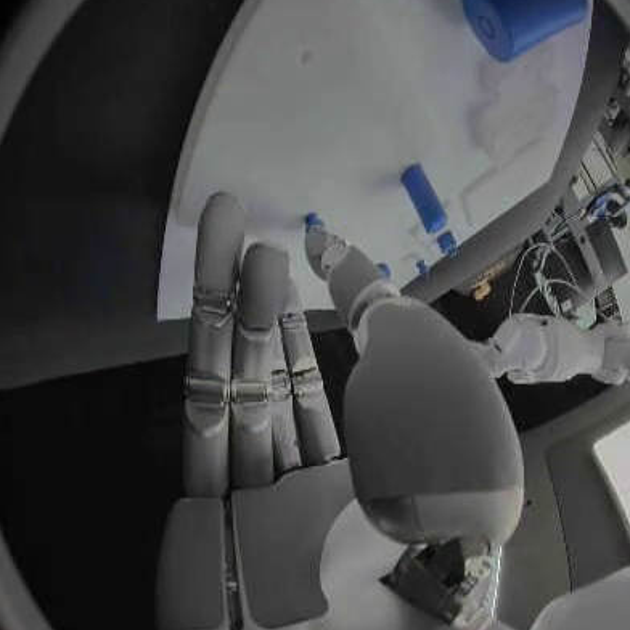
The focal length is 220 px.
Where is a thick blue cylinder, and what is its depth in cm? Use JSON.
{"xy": [418, 185], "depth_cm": 11.9}
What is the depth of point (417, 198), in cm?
12.1
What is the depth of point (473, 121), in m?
0.108
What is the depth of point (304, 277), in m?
0.218
